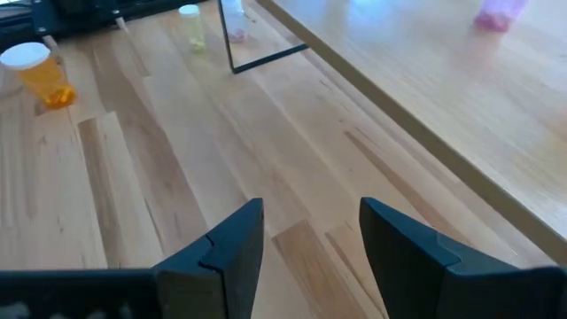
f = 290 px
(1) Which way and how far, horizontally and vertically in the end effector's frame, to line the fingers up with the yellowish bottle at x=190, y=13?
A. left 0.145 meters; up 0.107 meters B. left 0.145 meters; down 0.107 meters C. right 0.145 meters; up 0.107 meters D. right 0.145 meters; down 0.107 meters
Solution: A. left 0.145 meters; up 0.107 meters
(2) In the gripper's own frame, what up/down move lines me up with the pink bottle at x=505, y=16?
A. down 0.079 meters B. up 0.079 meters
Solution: B. up 0.079 meters
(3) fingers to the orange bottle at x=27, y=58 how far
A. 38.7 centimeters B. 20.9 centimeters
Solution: A. 38.7 centimeters
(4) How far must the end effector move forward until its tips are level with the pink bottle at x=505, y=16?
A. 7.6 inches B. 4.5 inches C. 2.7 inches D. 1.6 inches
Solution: B. 4.5 inches
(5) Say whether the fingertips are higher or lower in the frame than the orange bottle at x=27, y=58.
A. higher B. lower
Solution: B. lower
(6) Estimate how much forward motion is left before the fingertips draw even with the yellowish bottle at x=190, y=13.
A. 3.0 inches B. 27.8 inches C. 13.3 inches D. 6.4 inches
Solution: C. 13.3 inches
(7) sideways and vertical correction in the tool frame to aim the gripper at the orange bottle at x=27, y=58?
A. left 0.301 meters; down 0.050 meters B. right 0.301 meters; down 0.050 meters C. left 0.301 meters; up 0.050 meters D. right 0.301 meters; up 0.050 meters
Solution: C. left 0.301 meters; up 0.050 meters
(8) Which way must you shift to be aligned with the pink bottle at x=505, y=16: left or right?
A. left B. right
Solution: B. right
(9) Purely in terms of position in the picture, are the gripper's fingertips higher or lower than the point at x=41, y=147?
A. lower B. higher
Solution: A. lower
